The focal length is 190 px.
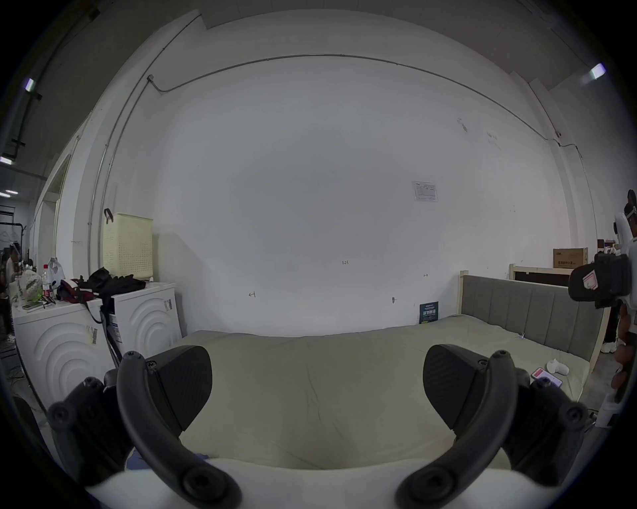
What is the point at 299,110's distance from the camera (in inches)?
49.31

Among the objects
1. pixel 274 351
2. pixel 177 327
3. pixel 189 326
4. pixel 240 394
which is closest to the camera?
pixel 240 394

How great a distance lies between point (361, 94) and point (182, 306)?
237.9 centimetres

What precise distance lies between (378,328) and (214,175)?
1.678 m

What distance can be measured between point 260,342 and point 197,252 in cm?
81.0

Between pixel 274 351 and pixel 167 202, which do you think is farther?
pixel 167 202

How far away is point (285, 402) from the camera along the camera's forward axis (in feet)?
1.690

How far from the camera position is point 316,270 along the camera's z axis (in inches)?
48.75

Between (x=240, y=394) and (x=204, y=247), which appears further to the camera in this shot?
(x=204, y=247)

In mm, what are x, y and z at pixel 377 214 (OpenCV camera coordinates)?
(407, -282, 1256)

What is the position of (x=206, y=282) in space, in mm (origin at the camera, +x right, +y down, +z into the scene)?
(-831, 203, 1224)

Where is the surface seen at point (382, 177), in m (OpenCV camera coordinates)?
(0.463, -0.573, 1.261)

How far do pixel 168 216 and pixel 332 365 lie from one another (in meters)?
1.623

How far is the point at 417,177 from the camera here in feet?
4.159

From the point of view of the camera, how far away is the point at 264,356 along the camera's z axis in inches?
33.74

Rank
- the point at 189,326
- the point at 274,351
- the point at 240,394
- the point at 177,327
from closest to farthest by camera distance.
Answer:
the point at 240,394 → the point at 274,351 → the point at 177,327 → the point at 189,326

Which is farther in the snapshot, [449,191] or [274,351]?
[449,191]

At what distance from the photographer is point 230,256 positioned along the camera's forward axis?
48.49 inches

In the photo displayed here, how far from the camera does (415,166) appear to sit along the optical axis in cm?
126.9

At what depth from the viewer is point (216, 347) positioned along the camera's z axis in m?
0.898

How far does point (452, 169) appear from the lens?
1.276 m

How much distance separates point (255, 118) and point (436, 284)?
77.76 inches

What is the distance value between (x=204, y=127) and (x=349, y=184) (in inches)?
55.45
